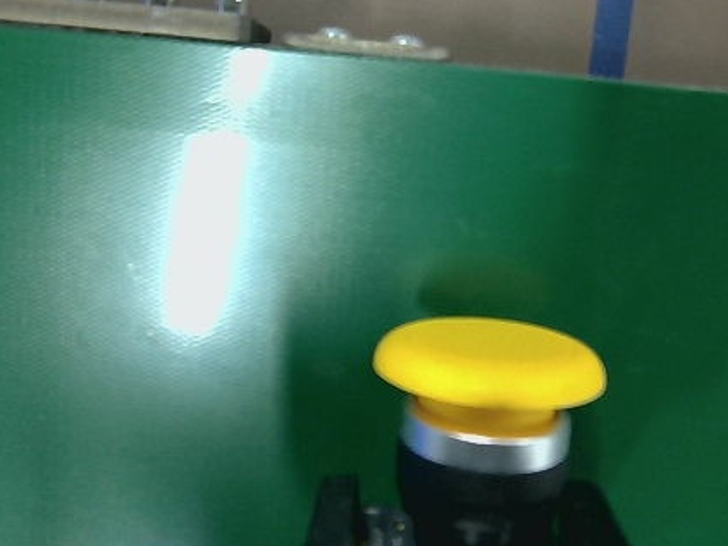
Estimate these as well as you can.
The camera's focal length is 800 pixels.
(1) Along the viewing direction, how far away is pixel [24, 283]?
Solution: Roughly 171 mm from the viewpoint.
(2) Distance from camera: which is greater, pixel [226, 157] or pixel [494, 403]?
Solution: Farther: pixel [226, 157]
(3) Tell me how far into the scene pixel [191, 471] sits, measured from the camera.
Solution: About 178 mm.
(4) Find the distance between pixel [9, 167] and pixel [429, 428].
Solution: approx 100 mm
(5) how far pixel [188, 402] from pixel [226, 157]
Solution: Around 53 mm, point to point.
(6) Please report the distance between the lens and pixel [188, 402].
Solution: Somewhere near 175 mm.
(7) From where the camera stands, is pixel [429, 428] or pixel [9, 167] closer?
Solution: Going with pixel [429, 428].
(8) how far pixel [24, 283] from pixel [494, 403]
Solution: approx 101 mm
